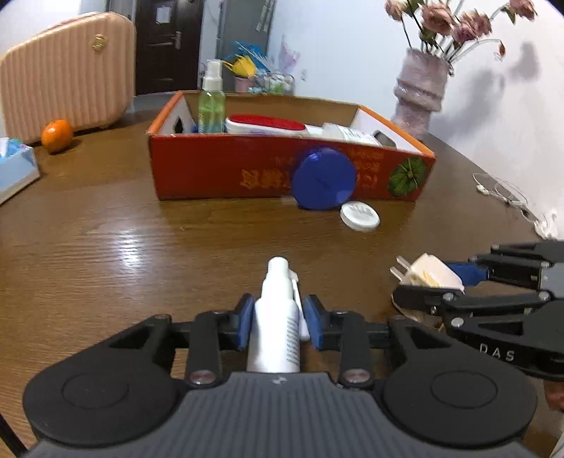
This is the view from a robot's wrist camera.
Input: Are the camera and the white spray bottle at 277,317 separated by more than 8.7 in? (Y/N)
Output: N.
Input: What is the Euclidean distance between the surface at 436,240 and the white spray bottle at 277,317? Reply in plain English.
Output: It's about 8.8 in.
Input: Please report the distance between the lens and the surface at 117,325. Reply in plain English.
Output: About 5.6 in.
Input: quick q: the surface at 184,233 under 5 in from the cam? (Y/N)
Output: N.
